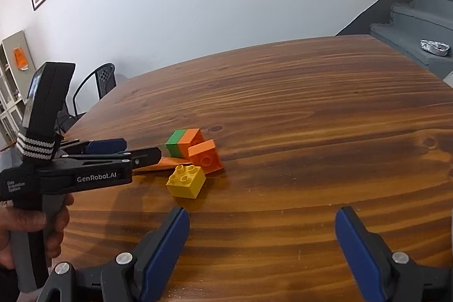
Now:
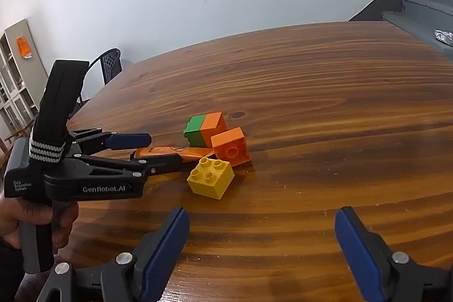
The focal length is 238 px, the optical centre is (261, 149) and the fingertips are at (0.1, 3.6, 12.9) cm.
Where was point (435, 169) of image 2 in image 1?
[392, 173]
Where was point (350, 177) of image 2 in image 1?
[309, 181]
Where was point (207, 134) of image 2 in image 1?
[184, 147]
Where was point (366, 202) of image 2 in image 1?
[320, 203]
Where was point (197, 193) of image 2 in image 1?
[174, 196]
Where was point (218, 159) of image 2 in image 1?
[192, 165]
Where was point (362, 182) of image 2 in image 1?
[318, 185]
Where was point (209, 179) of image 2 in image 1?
[185, 181]
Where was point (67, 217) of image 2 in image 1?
[60, 221]
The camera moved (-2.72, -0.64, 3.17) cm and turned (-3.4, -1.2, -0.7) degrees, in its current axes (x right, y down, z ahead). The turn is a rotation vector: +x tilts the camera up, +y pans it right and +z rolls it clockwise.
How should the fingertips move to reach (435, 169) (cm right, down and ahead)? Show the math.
Same point in image 1: (392, 173)
Lens distortion: too large to triangulate
Depth by eye: about 18.0 cm
Right of the camera: about 16.4 cm
Down from the camera: about 1.9 cm
Offset = (right, down, depth) - fingertips = (16.4, 1.9, 18.0) - (0.1, 3.6, 12.9) = (16.3, -1.7, 5.1) cm
Between the fingers? no
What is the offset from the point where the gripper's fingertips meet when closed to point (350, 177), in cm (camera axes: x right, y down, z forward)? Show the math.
Same point in image 1: (309, 181)
Lens distortion: too large to triangulate
Depth by eye: about 19.7 cm
Right of the camera: about 7.9 cm
Down from the camera: about 2.5 cm
Offset = (right, down, depth) - fingertips = (7.9, 2.5, 19.7) - (0.1, 3.6, 12.9) = (7.8, -1.1, 6.8) cm
Between the fingers? no
